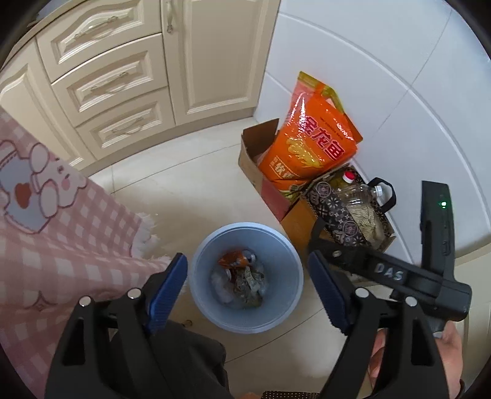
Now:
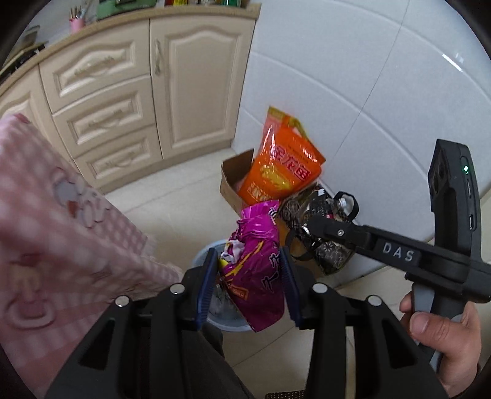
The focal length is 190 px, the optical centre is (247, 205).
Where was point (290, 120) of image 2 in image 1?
[324, 89]
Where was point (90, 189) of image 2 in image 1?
[54, 163]
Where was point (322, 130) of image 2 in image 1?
[362, 105]
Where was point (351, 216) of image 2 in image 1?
[385, 208]
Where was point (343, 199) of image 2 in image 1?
[379, 187]
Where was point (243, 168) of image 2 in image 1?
[266, 139]
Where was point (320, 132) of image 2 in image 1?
[358, 106]
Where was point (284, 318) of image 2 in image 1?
[296, 311]
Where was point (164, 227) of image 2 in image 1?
[174, 201]
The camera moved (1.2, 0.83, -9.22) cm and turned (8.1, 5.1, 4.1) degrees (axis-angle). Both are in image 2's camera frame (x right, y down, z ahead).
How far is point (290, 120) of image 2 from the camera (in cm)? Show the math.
In image 1: (324, 89)
Lens distortion: too large to triangulate
Depth by eye: about 60.7 cm
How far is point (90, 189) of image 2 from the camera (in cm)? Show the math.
In image 1: (54, 163)
Lens distortion: too large to triangulate
Depth by eye: about 18.3 cm
